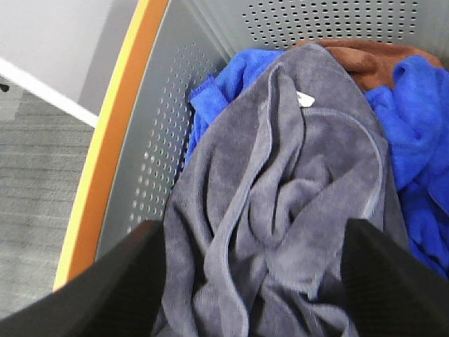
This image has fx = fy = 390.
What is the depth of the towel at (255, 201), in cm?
32.6
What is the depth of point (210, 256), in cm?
28.1
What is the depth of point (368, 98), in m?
0.339
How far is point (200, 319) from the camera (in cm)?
28.6
